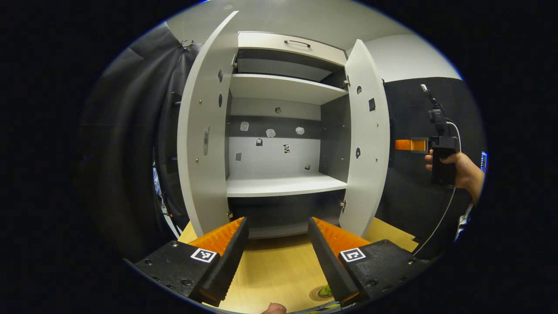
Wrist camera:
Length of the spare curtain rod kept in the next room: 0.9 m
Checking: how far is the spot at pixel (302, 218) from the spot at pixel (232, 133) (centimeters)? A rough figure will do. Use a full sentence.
The real-world distance between the spot at pixel (302, 218) and the spot at pixel (232, 133) is approximately 57cm.
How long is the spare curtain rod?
0.9 m
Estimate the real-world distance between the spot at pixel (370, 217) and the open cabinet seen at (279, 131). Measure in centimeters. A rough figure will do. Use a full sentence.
Taking depth into account, the spot at pixel (370, 217) and the open cabinet seen at (279, 131) are 61cm apart.
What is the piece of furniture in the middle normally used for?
Storing things
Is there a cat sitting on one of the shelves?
No, there is no cat on the shelves.
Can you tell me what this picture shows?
A fisheye view shows a pale cabinet with both doors open, with black and orange gripper fingers in front and a hand holding a black device on the right.
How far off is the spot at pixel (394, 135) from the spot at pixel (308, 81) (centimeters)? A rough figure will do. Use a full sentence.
A string stretched from the spot at pixel (308, 81) to the spot at pixel (394, 135) would measure 87cm.
